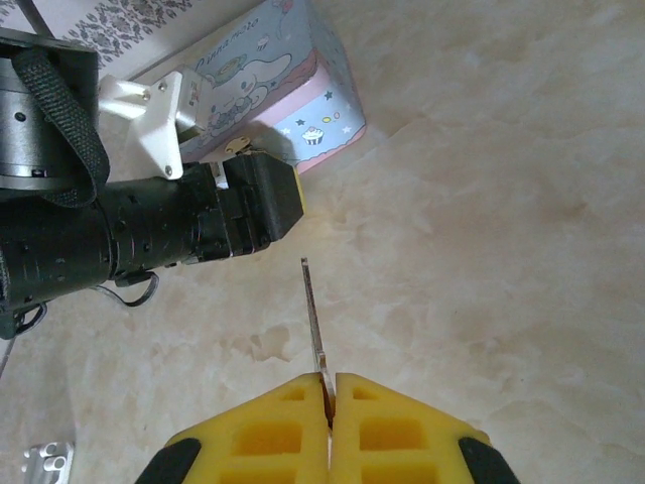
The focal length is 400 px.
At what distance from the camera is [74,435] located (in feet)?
1.356

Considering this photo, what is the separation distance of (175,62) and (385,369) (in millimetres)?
573

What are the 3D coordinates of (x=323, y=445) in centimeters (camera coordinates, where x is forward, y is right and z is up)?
(6.3, 0.0, -3.2)

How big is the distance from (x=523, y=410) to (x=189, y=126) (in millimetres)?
251

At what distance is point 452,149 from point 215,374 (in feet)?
0.831

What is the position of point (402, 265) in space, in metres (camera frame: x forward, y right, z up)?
(0.263, 0.053, -0.013)

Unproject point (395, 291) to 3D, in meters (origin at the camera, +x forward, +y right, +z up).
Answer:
(0.259, 0.048, -0.030)

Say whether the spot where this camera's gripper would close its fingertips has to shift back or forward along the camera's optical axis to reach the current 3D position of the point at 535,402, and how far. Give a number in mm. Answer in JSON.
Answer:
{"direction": "forward", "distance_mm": 101}

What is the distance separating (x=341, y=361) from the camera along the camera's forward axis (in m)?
0.265

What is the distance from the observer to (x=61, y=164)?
167 mm

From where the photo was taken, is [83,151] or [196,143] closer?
[83,151]

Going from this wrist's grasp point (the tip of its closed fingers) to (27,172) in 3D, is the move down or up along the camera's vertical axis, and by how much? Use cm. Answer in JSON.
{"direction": "up", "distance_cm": 6.5}

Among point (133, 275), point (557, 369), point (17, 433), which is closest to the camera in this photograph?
point (557, 369)

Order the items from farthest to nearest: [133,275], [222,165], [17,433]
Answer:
[17,433] → [222,165] → [133,275]

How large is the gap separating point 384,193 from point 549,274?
0.124 meters

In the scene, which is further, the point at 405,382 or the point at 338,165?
the point at 338,165

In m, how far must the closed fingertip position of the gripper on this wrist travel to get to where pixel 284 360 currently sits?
0.205

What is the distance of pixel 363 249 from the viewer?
0.285 m

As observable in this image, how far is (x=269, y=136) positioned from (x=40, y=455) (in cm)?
39.1

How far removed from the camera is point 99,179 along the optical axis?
0.180 meters

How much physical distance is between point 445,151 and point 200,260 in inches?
7.16

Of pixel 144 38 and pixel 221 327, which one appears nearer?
pixel 221 327

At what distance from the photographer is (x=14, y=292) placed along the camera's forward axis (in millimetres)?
167

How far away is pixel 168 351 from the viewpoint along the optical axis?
37.1 centimetres

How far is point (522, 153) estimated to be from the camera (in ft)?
0.794

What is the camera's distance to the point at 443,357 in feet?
0.745

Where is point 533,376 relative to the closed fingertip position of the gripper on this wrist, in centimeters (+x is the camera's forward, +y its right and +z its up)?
(10.5, 10.6, -3.1)
